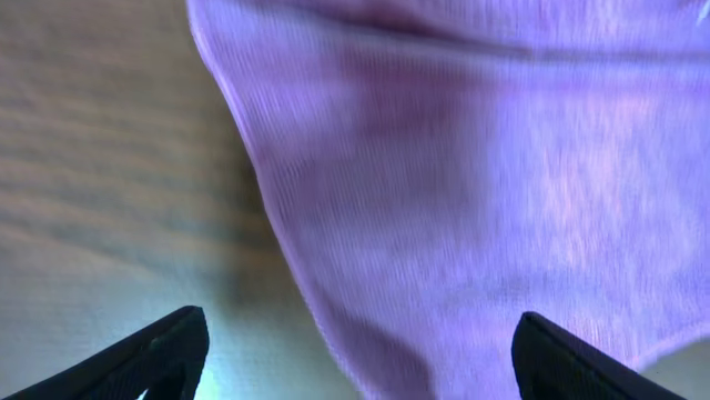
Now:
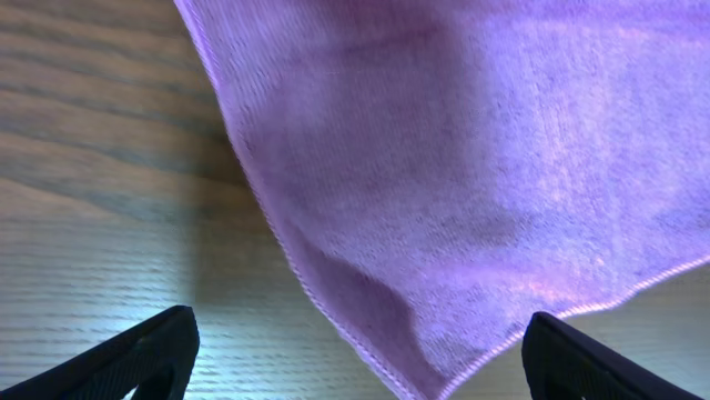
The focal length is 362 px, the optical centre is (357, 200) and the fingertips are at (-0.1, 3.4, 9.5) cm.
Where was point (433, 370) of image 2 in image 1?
out of view
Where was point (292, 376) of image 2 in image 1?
out of view
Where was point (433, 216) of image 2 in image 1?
[450, 278]
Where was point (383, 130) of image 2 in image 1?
[403, 201]
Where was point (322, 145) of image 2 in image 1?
[347, 215]
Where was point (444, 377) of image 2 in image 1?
out of view
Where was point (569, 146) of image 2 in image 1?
[580, 209]
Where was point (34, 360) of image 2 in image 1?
out of view
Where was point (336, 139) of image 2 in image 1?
[360, 210]
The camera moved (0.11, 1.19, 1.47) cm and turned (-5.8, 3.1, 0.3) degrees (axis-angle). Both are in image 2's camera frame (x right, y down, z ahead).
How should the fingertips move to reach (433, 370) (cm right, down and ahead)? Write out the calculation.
Match in image 1: out of view, so can't triangulate
Depth by eye ≈ 16.5 cm
Right of the camera = (x - centre x) · depth / focal length = (433 - 357) · 16.5 / 362 = 3.5 cm
Down from the camera = (y - centre y) · depth / focal length = (370 - 200) · 16.5 / 362 = 7.7 cm
Offset = (right, down, depth) - fingertips = (3.5, 7.7, 16.5) - (-0.1, 3.4, 9.5) = (3.6, 4.3, 7.0) cm
Between the fingers? no
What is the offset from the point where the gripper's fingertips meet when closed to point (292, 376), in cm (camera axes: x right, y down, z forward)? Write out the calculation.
Match in image 1: out of view, so can't triangulate
Depth by eye ≈ 14.9 cm
Right of the camera = (x - centre x) · depth / focal length = (292 - 357) · 14.9 / 362 = -2.7 cm
Down from the camera = (y - centre y) · depth / focal length = (376 - 200) · 14.9 / 362 = 7.2 cm
Offset = (right, down, depth) - fingertips = (-2.7, 7.2, 14.9) - (-0.1, 3.4, 9.5) = (-2.6, 3.8, 5.4) cm
Between the fingers? no
